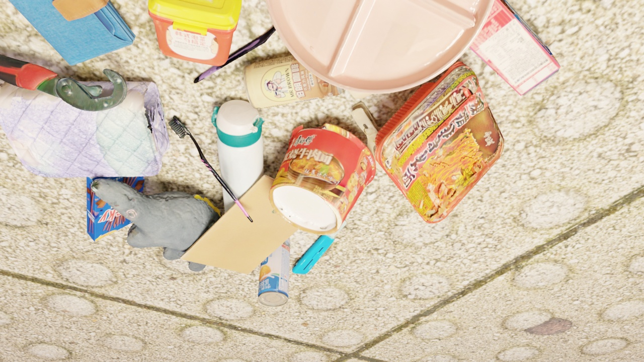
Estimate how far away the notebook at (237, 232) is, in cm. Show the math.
Edge pixels: (186, 261), (271, 178)
True span across the view ≈ 19.4 cm
Apparent span = √((271 − 186)² + (261 − 178)²) = 119 px
Focal length ≈ 460 px
Depth = focal length × true span ÷ apparent span = 460 × 19.4 ÷ 119 = 75.0 cm
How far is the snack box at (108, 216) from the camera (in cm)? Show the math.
Edge pixels: (93, 179), (94, 240)
True span across the view ≈ 9.8 cm
Apparent span = √((94 − 93)² + (240 − 179)²) = 61 px
Depth = focal length × true span ÷ apparent span = 460 × 9.8 ÷ 61 = 73.9 cm
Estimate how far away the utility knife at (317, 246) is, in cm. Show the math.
Edge pixels: (345, 221), (297, 274)
True span across the view ≈ 13.9 cm
Apparent span = √((345 − 297)² + (274 − 221)²) = 72 px
Depth = focal length × true span ÷ apparent span = 460 × 13.9 ÷ 72 = 88.8 cm
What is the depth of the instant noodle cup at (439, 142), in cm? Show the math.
Edge pixels: (475, 73), (381, 167)
True span across the view ≈ 17.8 cm
Apparent span = √((475 − 381)² + (167 − 73)²) = 133 px
Depth = focal length × true span ÷ apparent span = 460 × 17.8 ÷ 133 = 61.6 cm
